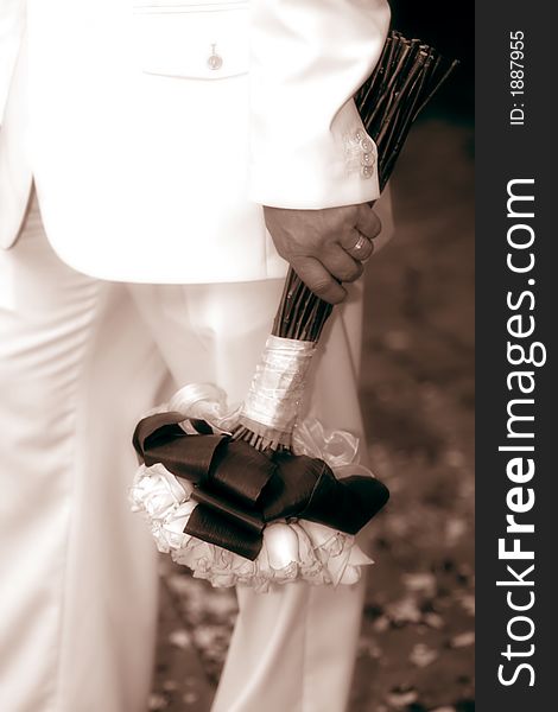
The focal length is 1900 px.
1. How far does the bouquet stem bundle @ column 390, row 134 extend at its longest?
0.37m.
2. For the bouquet @ column 264, row 445, is its width over 0.084m? (Y/N)
Y.
3. Could you estimate how far the bouquet stem bundle @ column 390, row 134 is from the camera?
1.62m.
4. Please compute the straight-line distance between the bouquet stem bundle @ column 390, row 134 and the dark satin bow @ column 252, row 484.
0.33m.
